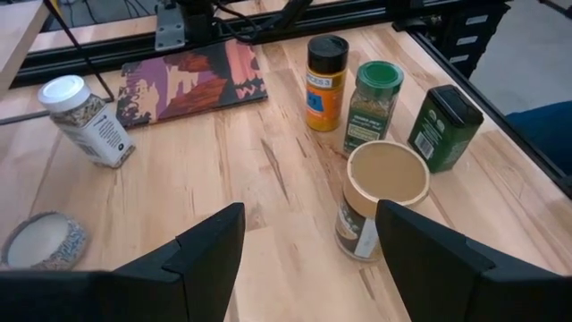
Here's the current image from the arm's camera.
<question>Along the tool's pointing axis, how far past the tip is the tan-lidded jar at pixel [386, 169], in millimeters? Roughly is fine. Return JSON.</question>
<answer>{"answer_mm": 103}</answer>
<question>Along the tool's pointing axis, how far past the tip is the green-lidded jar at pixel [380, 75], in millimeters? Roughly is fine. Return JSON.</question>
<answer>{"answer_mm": 195}</answer>
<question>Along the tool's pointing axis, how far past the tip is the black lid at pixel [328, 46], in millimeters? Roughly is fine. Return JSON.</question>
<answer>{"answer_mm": 234}</answer>
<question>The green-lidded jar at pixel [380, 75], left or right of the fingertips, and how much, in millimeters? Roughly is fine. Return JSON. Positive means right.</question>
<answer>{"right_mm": 78}</answer>
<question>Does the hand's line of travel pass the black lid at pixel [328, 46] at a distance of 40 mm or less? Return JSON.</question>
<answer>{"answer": false}</answer>
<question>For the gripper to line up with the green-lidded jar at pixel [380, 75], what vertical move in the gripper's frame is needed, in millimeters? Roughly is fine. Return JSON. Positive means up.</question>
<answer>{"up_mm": 40}</answer>
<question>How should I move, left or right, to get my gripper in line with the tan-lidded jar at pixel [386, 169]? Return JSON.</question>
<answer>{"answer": "right"}</answer>
